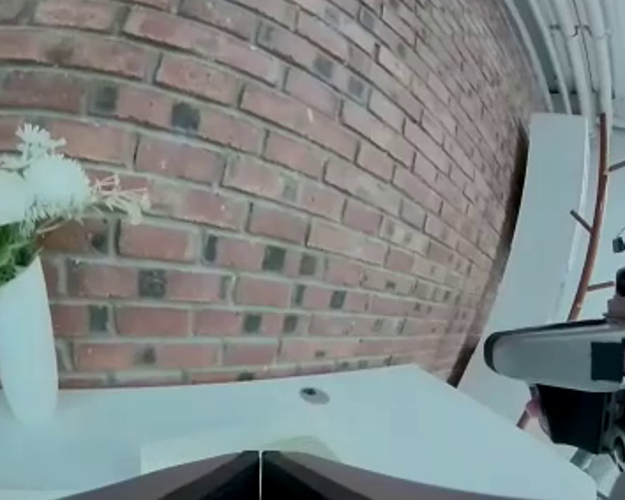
Q: I'd like the distance from the camera to the point at x=143, y=90. (in inches)
A: The z-distance from the camera to the point at x=143, y=90 is 11.3 in.
Q: From where this photo was taken, how far away is the point at x=325, y=106? (in inches)
A: The picture puts the point at x=325, y=106 at a depth of 18.4 in.
Q: Estimate the distance between the camera and the point at x=182, y=257. (in inches)
A: The camera sees the point at x=182, y=257 at a depth of 13.7 in.
Q: Can you tell me whether the point at x=338, y=82 or the point at x=83, y=315 is closer to the camera?
A: Weighing the point at x=338, y=82 against the point at x=83, y=315 for camera distance, the nearer is the point at x=83, y=315.
Q: camera to the point at x=428, y=223 distance pls
(in inches)
A: The camera is separated from the point at x=428, y=223 by 28.9 in.
